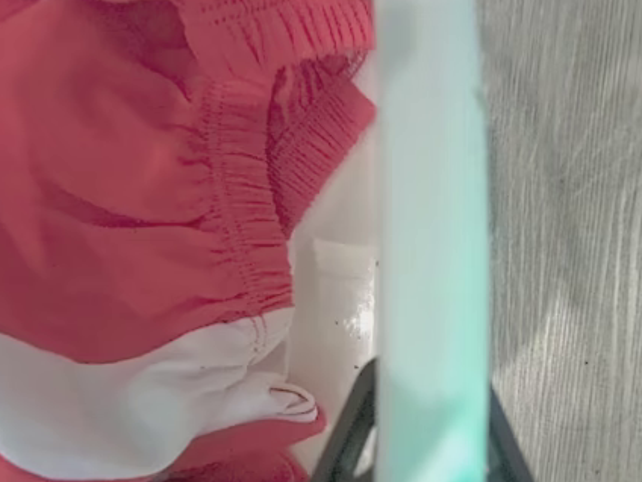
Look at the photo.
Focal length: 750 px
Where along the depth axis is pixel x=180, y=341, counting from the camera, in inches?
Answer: 7.2 inches
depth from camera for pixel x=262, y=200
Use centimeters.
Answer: 18.8 centimeters
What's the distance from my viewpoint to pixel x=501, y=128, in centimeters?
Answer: 31.6 centimeters
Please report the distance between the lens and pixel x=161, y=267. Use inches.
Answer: 7.1 inches
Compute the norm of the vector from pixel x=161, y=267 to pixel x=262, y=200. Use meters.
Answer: 0.029 meters
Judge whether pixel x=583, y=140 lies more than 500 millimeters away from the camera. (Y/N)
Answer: N
